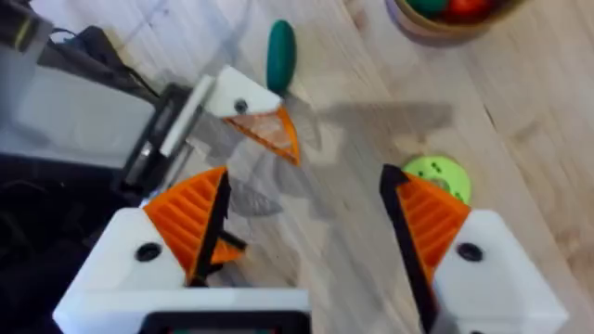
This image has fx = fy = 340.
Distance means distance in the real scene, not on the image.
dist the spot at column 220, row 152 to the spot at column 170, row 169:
171 millimeters.
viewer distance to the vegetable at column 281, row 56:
405 millimeters.
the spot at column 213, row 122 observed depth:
458 millimeters.
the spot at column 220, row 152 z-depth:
464 millimeters.
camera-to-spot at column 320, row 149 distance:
448 millimeters.
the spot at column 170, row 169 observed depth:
294 millimeters.
